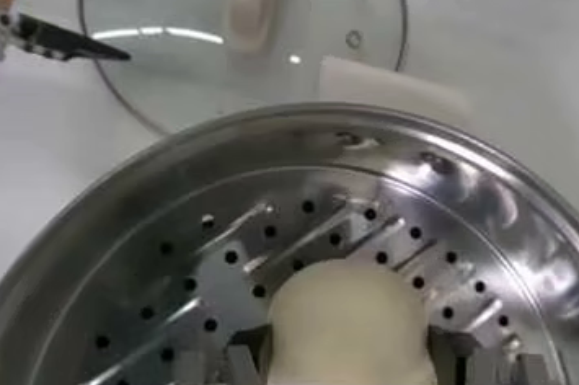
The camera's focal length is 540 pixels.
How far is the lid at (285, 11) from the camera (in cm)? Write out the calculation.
Actual span: about 27.8 cm
Edge pixels: (85, 27), (404, 3)
Apparent span = sqrt((404 - 85)^2 + (27 - 3)^2) = 320 px
Depth = focal length * actual span / apparent span = 540 * 27.8 / 320 = 46.9 cm
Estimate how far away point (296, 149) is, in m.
0.26
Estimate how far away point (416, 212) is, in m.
0.28
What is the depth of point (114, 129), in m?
0.43
